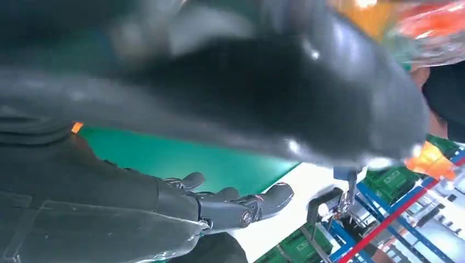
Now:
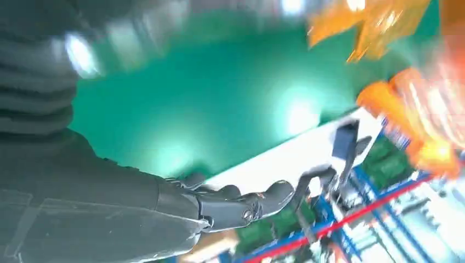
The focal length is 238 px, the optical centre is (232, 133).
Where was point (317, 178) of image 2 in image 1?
[325, 201]
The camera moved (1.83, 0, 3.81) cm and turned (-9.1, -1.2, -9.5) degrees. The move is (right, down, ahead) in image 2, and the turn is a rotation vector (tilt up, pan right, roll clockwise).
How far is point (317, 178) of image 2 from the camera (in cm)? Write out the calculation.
Same point in image 1: (325, 201)
Lens distortion: small
With the camera's turn undone = (325, 201) rotated by (9.1, 1.2, 9.5) degrees = (318, 176)
Shift in y = 176 − 178 = -2 px, too small to triangulate
Depth by eye ≈ 104.2 cm
